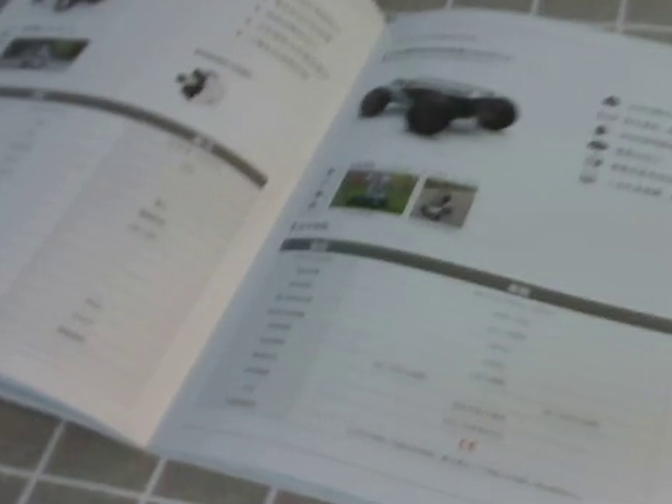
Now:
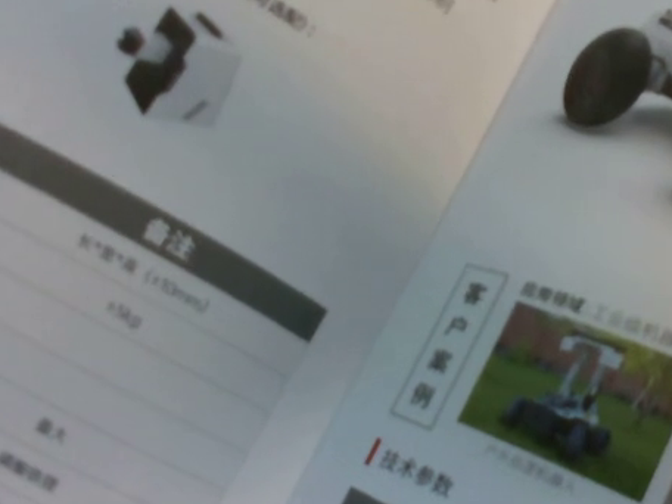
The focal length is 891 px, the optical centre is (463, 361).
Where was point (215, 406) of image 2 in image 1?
[226, 205]
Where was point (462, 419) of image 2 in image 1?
[330, 205]
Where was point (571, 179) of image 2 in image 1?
[364, 131]
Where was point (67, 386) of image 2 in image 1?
[167, 190]
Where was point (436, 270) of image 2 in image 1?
[312, 167]
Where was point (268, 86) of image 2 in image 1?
[239, 96]
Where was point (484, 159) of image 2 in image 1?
[327, 132]
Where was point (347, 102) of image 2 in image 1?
[270, 105]
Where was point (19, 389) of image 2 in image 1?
[148, 190]
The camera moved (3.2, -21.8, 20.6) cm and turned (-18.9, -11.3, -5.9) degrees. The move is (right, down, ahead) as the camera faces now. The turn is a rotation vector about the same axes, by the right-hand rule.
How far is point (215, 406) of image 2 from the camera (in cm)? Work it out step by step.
In image 1: (226, 205)
Lens distortion: small
Corrected for the turn = (226, 205) rotated by (18.9, 11.3, 5.9) degrees = (425, -136)
Parallax in y = -136 − 406 = -542 px
Pixels from centre = -136 − 361 = -497 px
Depth = (focal length × move down − pixels from centre × move ahead) ÷ parallax = (891 × (-21.8) − (-497) × 20.6) ÷ (-542) = (-19423.8 − (-10238.2)) ÷ (-542) = -9185.6 ÷ (-542) = 16.9 cm
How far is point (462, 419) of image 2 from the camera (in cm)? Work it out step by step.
In image 1: (330, 205)
Lens distortion: small
Corrected for the turn = (330, 205) rotated by (18.9, 11.3, 5.9) degrees = (538, -132)
Parallax in y = -132 − 419 = -551 px
Pixels from centre = -132 − 361 = -493 px
Depth = (focal length × move down − pixels from centre × move ahead) ÷ parallax = (891 × (-21.8) − (-493) × 20.6) ÷ (-551) = (-19423.8 − (-10155.8)) ÷ (-551) = -9268 ÷ (-551) = 16.8 cm
